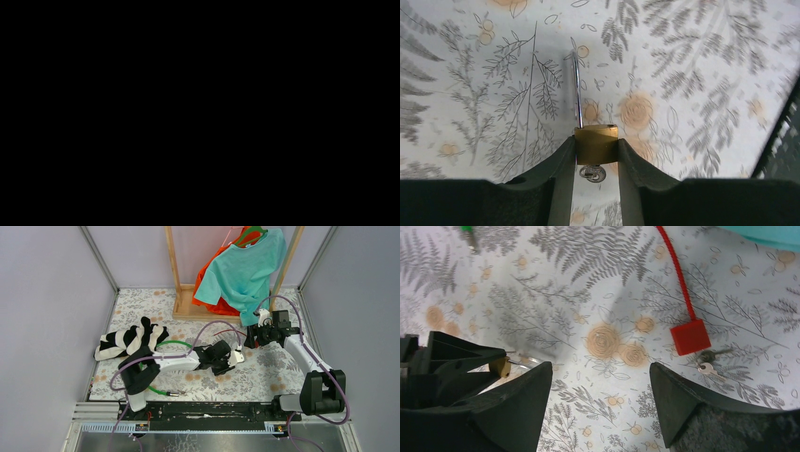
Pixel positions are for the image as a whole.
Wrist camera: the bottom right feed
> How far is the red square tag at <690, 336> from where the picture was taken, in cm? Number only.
20.9
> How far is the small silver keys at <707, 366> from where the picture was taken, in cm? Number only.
22.2
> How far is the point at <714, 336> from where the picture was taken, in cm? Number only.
21.9
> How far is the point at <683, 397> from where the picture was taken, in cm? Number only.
8.9
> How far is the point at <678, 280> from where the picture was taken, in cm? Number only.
22.1
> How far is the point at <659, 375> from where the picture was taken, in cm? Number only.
12.5
